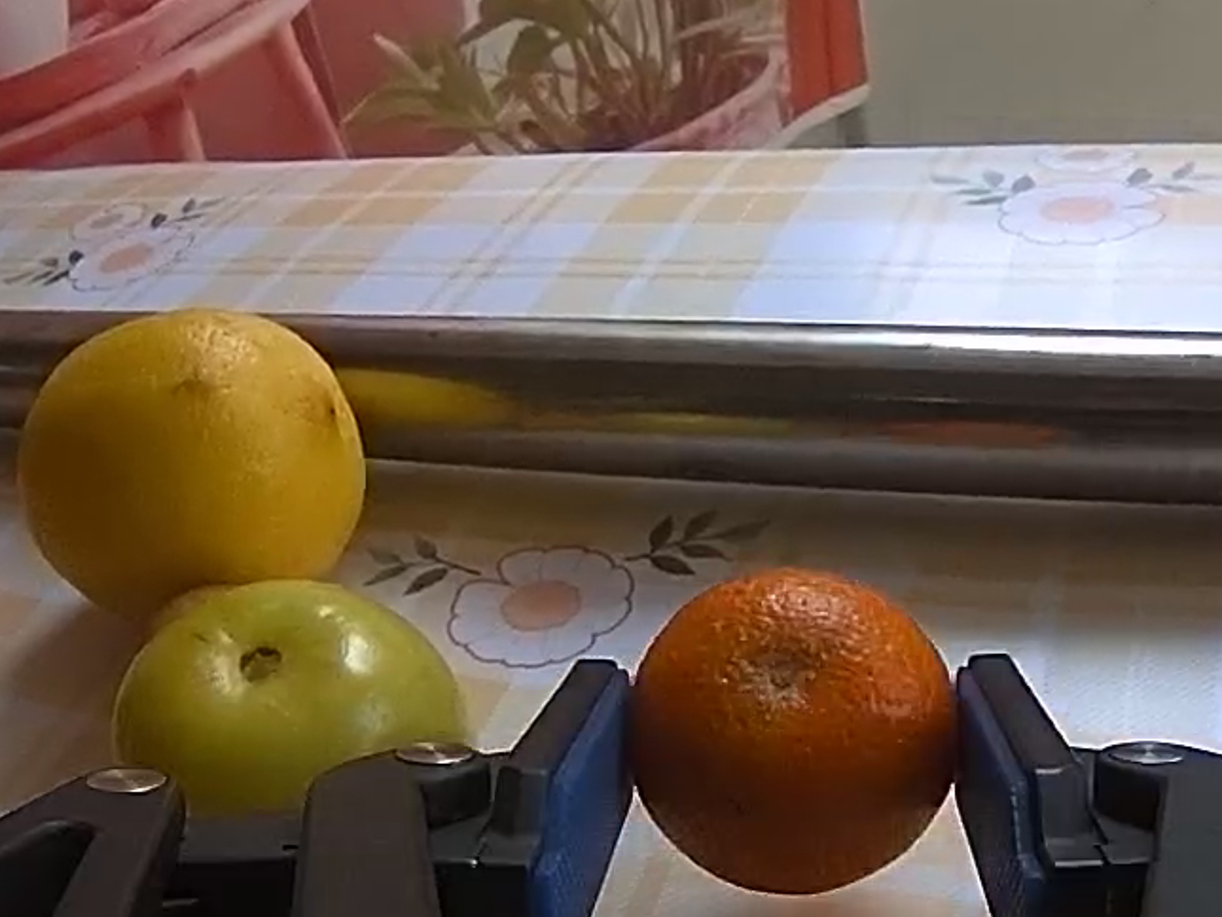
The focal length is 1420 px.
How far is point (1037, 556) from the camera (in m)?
0.221
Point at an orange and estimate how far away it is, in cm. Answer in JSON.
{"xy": [789, 722], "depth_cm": 13.1}
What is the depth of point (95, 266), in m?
0.382
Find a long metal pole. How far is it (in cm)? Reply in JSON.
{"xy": [779, 406], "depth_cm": 23.3}
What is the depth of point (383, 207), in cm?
39.4
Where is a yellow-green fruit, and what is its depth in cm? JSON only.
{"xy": [190, 449], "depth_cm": 20.6}
